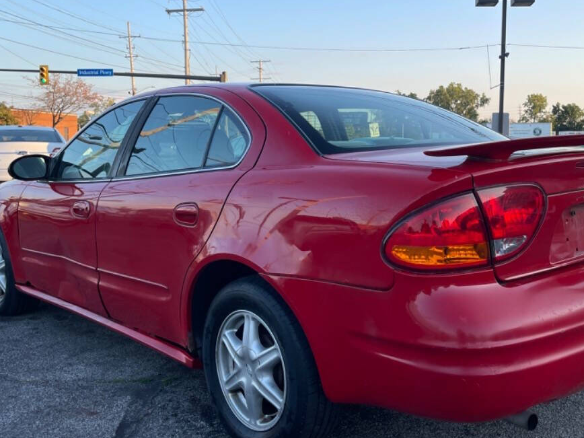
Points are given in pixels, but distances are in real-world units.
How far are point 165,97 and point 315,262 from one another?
5.31ft

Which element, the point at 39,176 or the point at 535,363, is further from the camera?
the point at 39,176

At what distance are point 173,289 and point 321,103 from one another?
1103mm

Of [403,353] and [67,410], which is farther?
[67,410]

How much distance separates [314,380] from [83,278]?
6.10 ft

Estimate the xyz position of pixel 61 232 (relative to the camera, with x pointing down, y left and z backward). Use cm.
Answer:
(8, 134, -388)

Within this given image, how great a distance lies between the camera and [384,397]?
7.08 feet

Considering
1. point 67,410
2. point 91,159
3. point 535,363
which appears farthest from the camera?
point 91,159

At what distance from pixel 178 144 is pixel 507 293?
5.94ft

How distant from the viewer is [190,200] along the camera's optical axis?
9.33 feet

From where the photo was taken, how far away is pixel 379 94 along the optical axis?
144 inches

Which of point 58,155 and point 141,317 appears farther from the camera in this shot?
point 58,155

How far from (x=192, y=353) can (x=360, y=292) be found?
3.92ft

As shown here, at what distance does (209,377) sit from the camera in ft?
9.28

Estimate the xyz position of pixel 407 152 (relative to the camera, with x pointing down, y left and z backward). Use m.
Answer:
(-0.26, -0.46, -2.52)

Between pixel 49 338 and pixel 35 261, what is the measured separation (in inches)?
20.3

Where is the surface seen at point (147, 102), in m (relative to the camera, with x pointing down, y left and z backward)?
(-0.63, 0.78, -3.54)

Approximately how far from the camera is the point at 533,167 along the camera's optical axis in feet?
7.00

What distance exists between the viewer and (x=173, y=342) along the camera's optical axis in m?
3.11

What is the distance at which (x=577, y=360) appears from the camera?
2.10 metres

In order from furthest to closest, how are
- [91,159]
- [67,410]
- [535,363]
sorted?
[91,159]
[67,410]
[535,363]

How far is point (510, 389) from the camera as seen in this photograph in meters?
1.98

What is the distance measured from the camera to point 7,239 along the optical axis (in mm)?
4580
